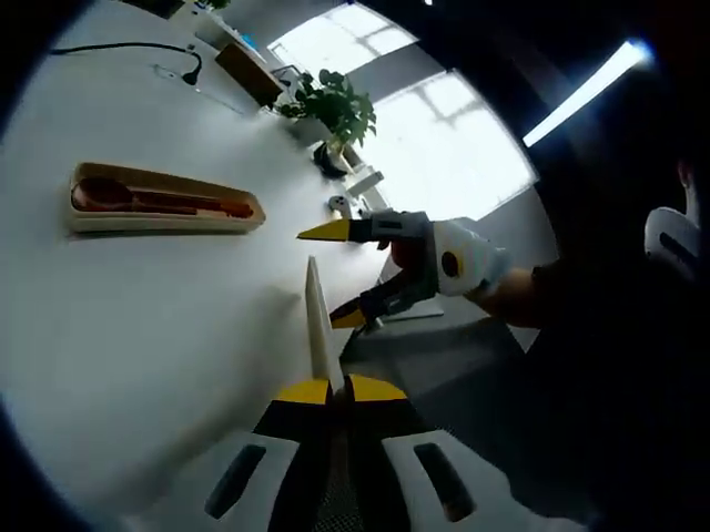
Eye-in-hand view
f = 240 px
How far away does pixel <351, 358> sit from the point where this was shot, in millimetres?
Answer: 361 millimetres
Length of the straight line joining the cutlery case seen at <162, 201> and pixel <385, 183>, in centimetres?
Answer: 264.5 centimetres
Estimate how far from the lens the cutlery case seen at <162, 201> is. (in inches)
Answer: 6.3 inches
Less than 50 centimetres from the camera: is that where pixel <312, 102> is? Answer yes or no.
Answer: no
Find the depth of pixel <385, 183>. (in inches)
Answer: 100.9 inches
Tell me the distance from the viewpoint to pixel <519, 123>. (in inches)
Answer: 77.3 inches
